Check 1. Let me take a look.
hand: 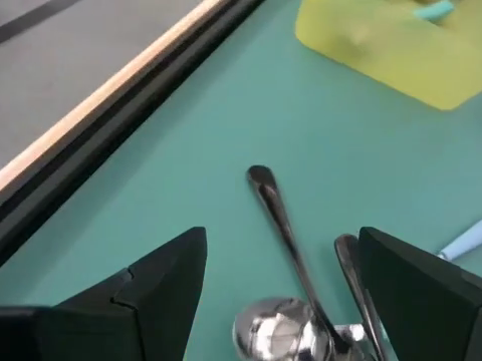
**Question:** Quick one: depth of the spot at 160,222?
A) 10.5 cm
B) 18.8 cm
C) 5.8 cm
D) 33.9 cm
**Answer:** B) 18.8 cm

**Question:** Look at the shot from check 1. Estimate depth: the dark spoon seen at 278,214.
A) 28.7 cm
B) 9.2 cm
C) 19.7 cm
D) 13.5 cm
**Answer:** C) 19.7 cm

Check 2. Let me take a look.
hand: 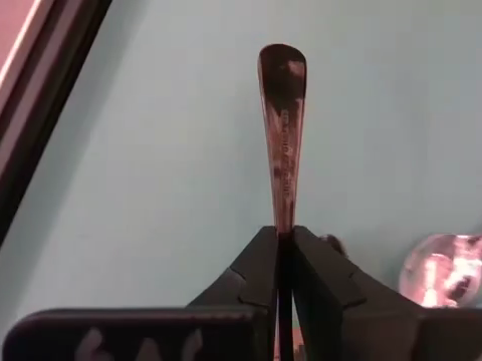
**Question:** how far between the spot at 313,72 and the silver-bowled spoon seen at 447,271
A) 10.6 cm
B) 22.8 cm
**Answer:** A) 10.6 cm

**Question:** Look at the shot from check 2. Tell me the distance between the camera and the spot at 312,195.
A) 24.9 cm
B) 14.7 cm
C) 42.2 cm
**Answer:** B) 14.7 cm

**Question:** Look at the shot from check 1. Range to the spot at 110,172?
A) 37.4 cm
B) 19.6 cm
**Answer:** B) 19.6 cm

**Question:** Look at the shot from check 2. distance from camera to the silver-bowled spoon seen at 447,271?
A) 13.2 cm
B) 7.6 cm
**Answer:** A) 13.2 cm

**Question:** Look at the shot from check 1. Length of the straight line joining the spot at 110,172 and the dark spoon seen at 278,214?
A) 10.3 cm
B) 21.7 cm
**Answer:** A) 10.3 cm

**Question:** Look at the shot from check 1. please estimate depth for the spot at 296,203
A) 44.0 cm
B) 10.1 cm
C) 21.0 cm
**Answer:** C) 21.0 cm

